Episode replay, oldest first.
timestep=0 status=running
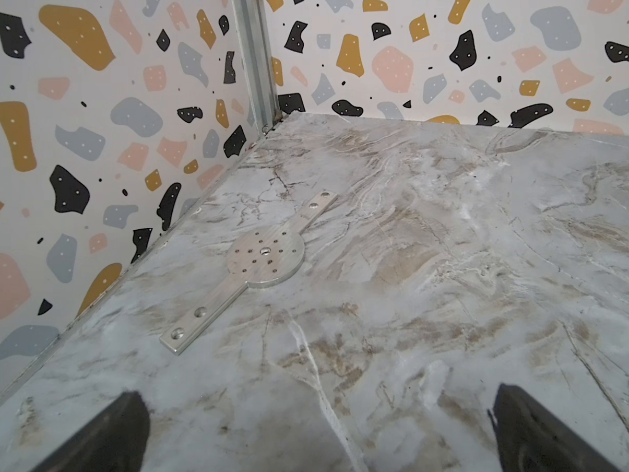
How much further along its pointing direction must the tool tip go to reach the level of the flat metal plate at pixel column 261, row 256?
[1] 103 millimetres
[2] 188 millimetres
[2]
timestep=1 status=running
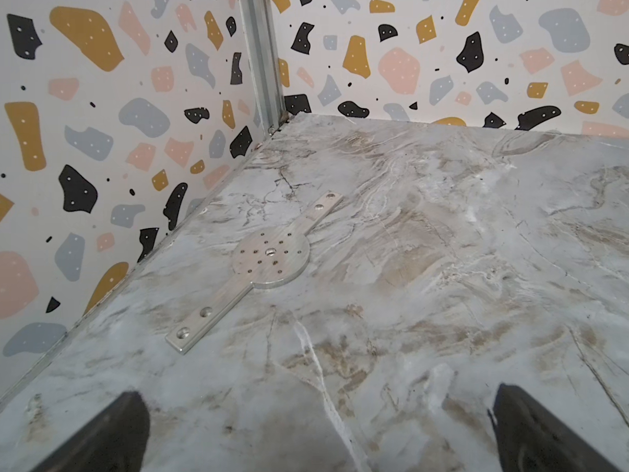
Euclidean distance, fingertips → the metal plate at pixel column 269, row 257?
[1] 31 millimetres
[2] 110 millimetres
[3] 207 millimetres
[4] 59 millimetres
[3]
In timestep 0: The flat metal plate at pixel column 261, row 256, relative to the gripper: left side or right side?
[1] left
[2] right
[1]
